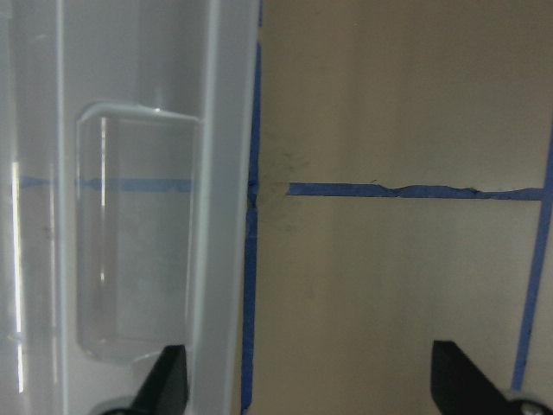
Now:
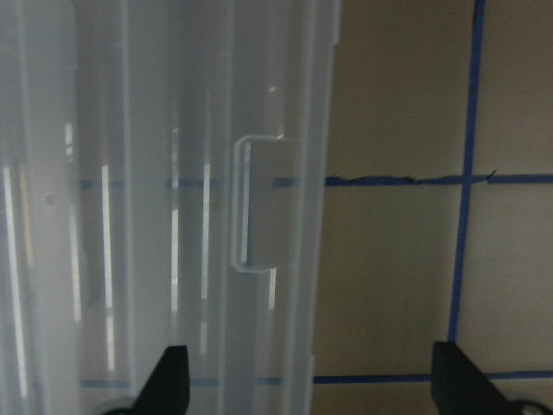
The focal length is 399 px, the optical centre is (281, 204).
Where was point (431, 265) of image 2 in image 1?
[494, 306]
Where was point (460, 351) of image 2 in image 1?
on the gripper
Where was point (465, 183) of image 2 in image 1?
[547, 198]
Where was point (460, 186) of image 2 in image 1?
[538, 202]
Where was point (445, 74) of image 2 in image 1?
[529, 51]
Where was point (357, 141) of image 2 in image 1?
[407, 136]
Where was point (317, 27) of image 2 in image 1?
out of view
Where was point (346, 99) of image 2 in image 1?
[395, 79]
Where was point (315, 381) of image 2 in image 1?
out of view
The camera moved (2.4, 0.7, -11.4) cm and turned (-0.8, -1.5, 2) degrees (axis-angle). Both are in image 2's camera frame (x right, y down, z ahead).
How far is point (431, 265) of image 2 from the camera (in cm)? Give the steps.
Same point in image 1: (494, 306)
Lens distortion: small
Without the rotation = (494, 306) rotated by (0.8, 1.5, -2) degrees = (510, 294)
Parallax in x = 510 − 431 = 79 px
Pixels from centre = 510 − 281 = 229 px
Depth = (focal length × move right − pixels from centre × move ahead) / parallax = (399 × 2.4 − 229 × (-11.4)) / 79 = (957.6 − (-2610.6)) / 79 = 3568.2 / 79 = 45.2 cm
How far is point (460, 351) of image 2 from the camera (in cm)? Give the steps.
Same point in image 1: it moves with the camera, so can't triangulate
Estimated depth ≈ 13.5 cm
